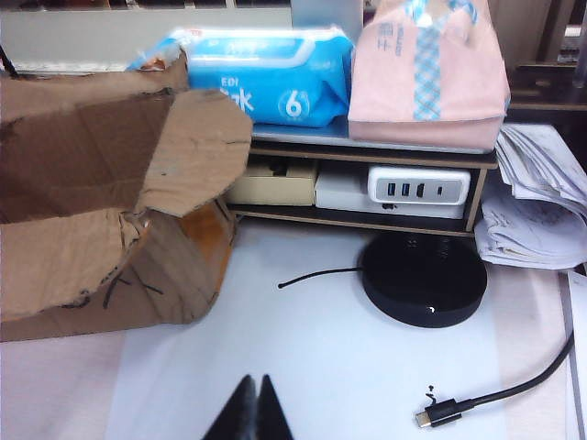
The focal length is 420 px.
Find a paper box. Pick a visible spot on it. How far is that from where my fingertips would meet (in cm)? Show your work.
Where the fingertips would meet: pixel (259, 380), depth ≈ 9.6 cm
Paper box: pixel (113, 158), depth ≈ 32.6 cm
Forward = object depth - fingertip depth = 32.6 - 9.6 = 23.0 cm
Right of the fingertips ≈ -13.5 cm
Down from the fingertips ≈ -8.4 cm
Total distance = √(forward² + right² + down²) = √(23.0² + (-13.5)² + (-8.4)²) = 28.0 cm
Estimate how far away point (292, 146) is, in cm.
33.6
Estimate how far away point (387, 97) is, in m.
0.290
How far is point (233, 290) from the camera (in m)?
0.362
